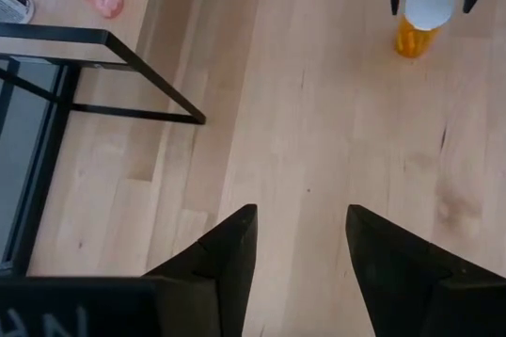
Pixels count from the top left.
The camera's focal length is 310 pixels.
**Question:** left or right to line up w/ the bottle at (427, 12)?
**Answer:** Right.

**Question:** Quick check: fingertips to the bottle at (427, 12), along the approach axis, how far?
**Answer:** 23.8 centimeters.

